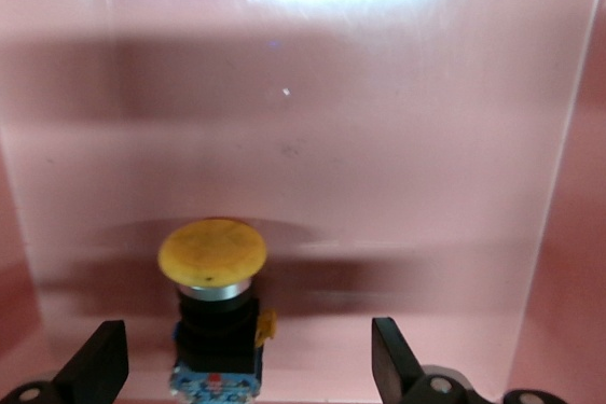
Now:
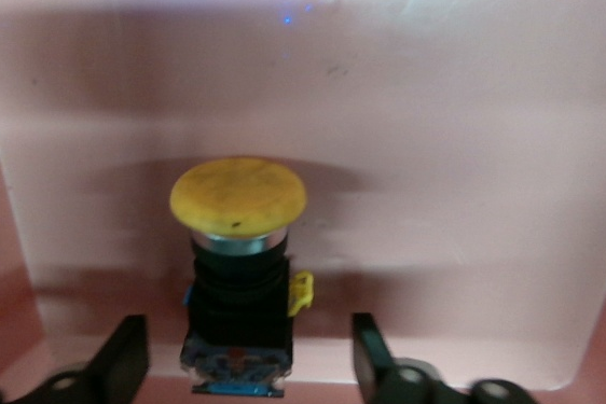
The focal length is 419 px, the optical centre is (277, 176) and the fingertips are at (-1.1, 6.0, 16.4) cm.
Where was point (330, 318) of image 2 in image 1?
[290, 349]
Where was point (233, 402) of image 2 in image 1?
out of view
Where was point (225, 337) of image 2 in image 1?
[205, 366]
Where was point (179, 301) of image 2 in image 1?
[168, 334]
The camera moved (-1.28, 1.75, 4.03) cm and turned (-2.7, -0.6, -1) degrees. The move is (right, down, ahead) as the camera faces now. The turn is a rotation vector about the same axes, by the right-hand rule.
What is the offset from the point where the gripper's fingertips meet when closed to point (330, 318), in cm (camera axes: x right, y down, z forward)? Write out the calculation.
Same point in image 1: (290, 349)
Lens distortion: small
With the camera's turn undone = (290, 349) rotated by (2.7, 0.6, 1) degrees = (291, 327)
Disparity in x = 291 - 330 = -39 px
Pixels from centre = 291 - 277 = 14 px
Depth = (focal length * move right - pixels from centre * move ahead) / disparity = (419 * (-1.28) - 14 * 4.03) / (-39) = (-536.32 - 56.42) / (-39) = -592.74 / (-39) = 15.2 cm
Right of the camera = (x - centre x) * depth / focal length = (330 - 277) * 15.2 / 419 = 1.9 cm
Down from the camera = (y - centre y) * depth / focal length = (318 - 176) * 15.2 / 419 = 5.2 cm
Offset = (right, down, depth) - fingertips = (1.9, 5.2, 15.2) - (-1.1, 6.0, 16.4) = (3.0, -0.8, -1.2) cm
Is that point where the fingertips would close? maybe
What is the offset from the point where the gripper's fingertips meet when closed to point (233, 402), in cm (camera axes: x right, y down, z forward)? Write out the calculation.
Same point in image 1: out of view, so can't triangulate
Depth by eye ~ 16.5 cm
Right of the camera = (x - centre x) * depth / focal length = (233 - 277) * 16.5 / 419 = -1.7 cm
Down from the camera = (y - centre y) * depth / focal length = (402 - 176) * 16.5 / 419 = 8.9 cm
Offset = (right, down, depth) - fingertips = (-1.7, 8.9, 16.5) - (-1.1, 6.0, 16.4) = (-0.6, 2.9, 0.1) cm
Is that point where the fingertips would close? no
